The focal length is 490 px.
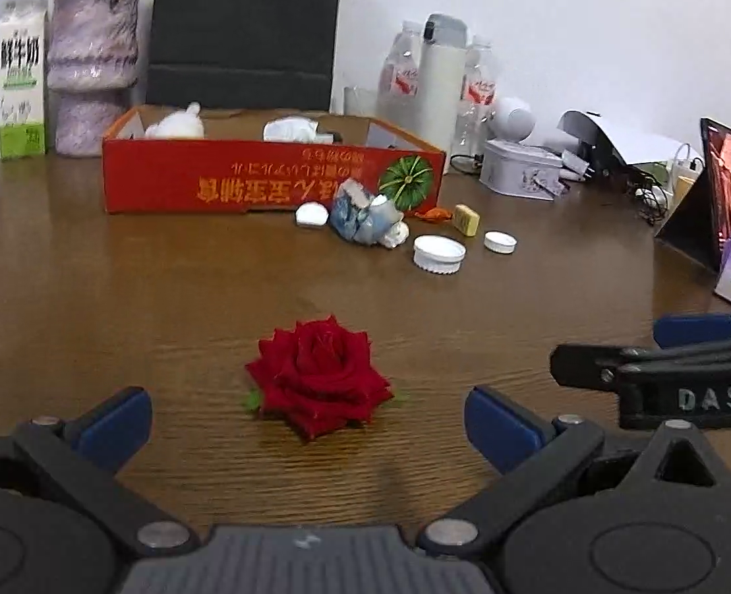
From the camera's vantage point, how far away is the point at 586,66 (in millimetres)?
826

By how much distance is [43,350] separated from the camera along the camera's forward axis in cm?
22.3

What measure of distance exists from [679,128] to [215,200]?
3.542ft

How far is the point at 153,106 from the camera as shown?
22.12 inches

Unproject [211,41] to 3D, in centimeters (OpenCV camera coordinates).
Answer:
(-19.6, -33.4, 56.1)

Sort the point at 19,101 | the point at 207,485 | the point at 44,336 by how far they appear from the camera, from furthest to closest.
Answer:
the point at 19,101, the point at 44,336, the point at 207,485

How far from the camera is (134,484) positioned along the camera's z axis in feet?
0.546

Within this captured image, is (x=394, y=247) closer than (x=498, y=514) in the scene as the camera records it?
No

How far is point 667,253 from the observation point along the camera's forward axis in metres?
0.543

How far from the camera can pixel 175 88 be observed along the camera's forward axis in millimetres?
573

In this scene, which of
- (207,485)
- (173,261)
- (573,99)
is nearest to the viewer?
(207,485)

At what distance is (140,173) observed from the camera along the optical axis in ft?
1.274

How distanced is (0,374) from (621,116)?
1097 mm

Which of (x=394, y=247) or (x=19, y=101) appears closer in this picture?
(x=394, y=247)

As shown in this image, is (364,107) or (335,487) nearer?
(335,487)

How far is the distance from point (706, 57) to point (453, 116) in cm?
81.1

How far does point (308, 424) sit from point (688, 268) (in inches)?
20.52

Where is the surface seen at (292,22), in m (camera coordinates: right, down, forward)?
(-0.090, -0.363, 0.577)

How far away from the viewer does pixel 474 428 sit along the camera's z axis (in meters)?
0.140

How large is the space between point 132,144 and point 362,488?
0.340 metres

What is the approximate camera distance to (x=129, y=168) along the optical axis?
1.256 feet

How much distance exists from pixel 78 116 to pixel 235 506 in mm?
601

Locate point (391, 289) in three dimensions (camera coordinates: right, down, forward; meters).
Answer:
(0.019, -0.005, 0.347)
